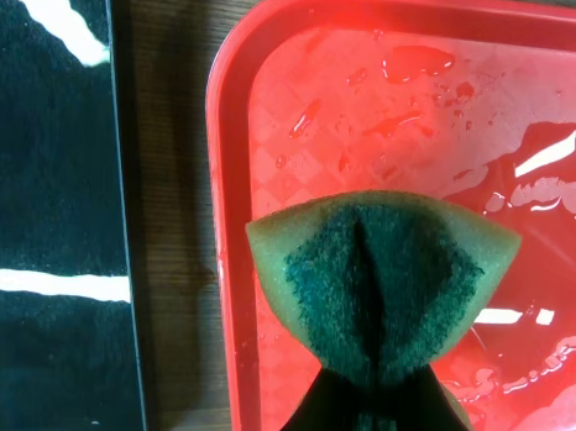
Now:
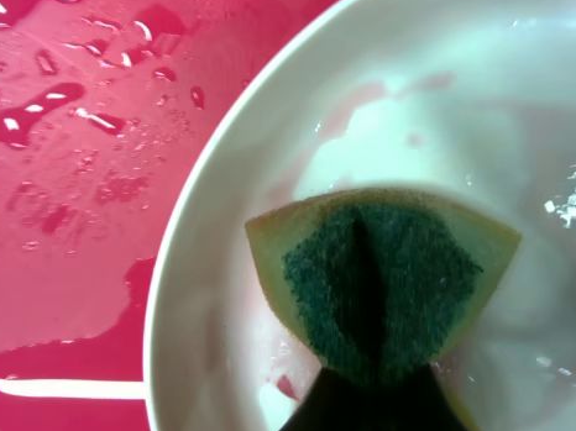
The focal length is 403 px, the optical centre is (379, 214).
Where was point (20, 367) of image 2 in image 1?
hidden
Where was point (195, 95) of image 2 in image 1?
[468, 124]
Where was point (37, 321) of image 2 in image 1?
hidden
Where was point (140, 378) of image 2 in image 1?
hidden
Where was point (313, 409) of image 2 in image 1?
on the gripper
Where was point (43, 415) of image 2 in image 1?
hidden
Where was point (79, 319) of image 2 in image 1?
hidden
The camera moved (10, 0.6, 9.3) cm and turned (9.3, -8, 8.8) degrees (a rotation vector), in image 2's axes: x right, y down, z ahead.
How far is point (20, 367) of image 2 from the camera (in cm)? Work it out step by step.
Match in image 1: hidden, so can't triangulate
Estimated depth ≈ 9.4 cm
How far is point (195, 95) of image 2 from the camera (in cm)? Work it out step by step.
Match in image 1: (468, 124)
Lens distortion: small
Corrected for the turn = (468, 124) rotated by (-9.3, 8, -8.8) degrees = (516, 172)
Disparity in x = 516 - 195 = 321 px
Pixels from centre = 516 - 379 = 137 px
Depth = (focal length * move right - pixels from centre * move ahead) / disparity = (403 * 10 - 137 * 9.3) / 321 = (4030 - 1274.1) / 321 = 2755.9 / 321 = 8.6 cm
